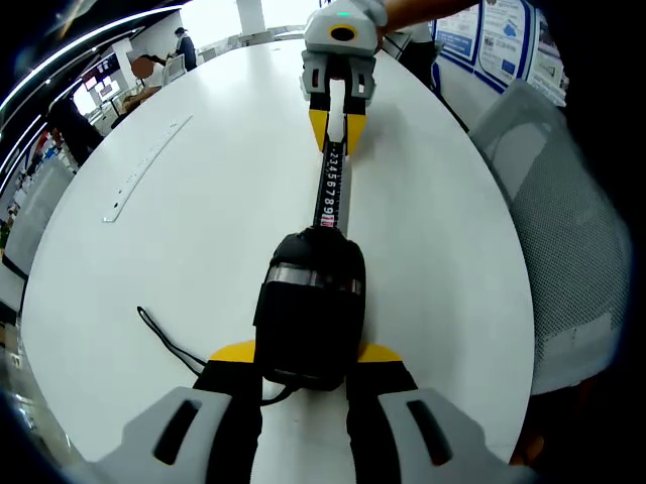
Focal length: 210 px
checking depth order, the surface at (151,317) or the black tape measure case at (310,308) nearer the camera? The black tape measure case at (310,308) is nearer.
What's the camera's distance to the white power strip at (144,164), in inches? It's 11.2 inches away.
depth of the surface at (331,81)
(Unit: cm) The surface at (331,81) sits about 40.7 centimeters away.
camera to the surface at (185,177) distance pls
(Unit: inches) 9.7 inches.
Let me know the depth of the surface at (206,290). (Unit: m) Close to 0.169 meters.
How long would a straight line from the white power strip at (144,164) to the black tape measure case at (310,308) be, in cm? roughly 42.4 centimeters
